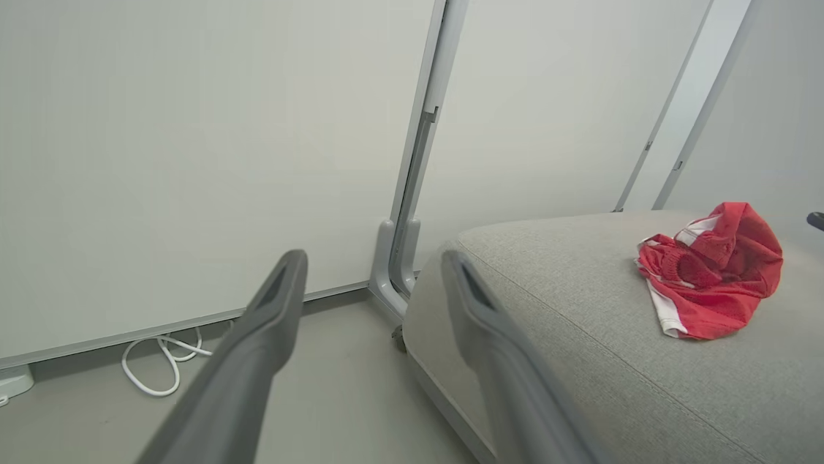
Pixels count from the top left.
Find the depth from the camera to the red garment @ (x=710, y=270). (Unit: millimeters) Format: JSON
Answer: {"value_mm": 412}
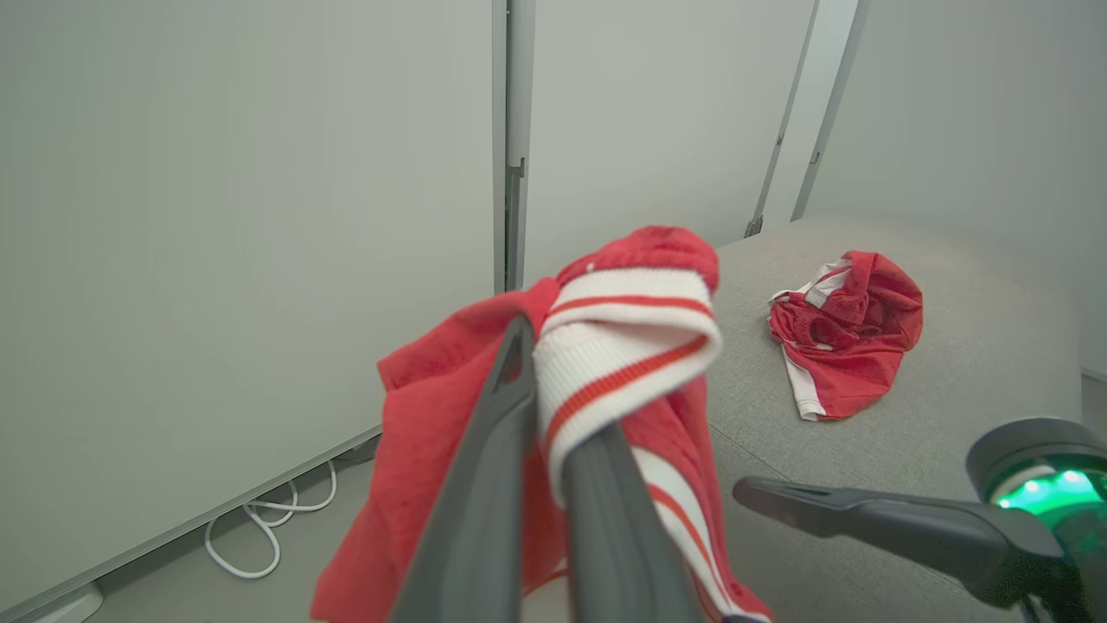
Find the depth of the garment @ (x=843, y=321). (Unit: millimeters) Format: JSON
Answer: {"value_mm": 444}
